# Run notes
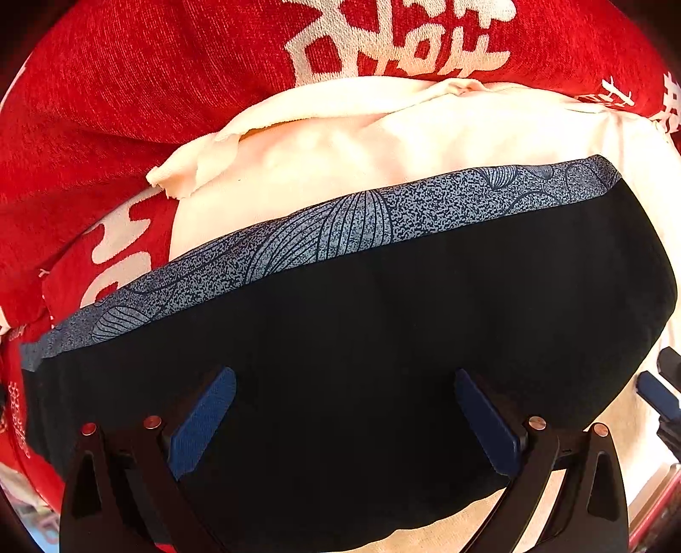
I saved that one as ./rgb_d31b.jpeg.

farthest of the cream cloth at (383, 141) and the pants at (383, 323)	cream cloth
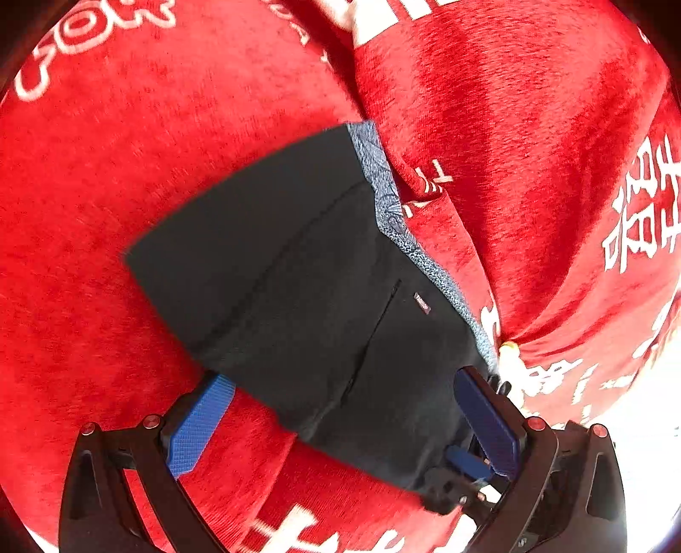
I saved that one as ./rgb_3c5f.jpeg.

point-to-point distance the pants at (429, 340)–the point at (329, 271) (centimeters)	9.8
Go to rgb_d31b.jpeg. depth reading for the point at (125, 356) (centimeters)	13.0
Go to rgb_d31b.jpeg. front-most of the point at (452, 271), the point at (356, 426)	point at (356, 426)
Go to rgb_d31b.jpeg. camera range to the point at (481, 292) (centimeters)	12.4
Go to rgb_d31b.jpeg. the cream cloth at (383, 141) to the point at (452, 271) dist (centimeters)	10.4
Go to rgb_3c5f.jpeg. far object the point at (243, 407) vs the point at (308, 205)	point at (308, 205)
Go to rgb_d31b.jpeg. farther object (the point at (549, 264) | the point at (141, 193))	point at (141, 193)
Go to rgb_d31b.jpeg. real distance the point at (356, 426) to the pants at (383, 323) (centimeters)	5.0
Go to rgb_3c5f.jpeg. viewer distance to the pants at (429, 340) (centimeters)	18.5
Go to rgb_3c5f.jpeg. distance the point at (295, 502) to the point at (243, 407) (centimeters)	7.5
